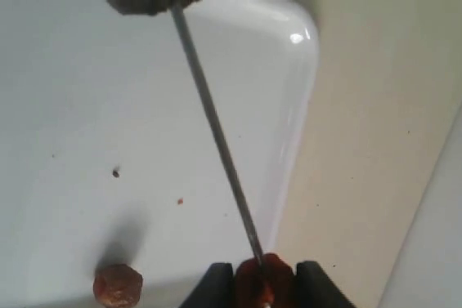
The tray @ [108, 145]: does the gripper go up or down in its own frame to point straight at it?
up

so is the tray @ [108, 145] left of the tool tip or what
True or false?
true

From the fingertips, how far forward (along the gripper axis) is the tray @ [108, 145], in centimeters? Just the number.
9.1

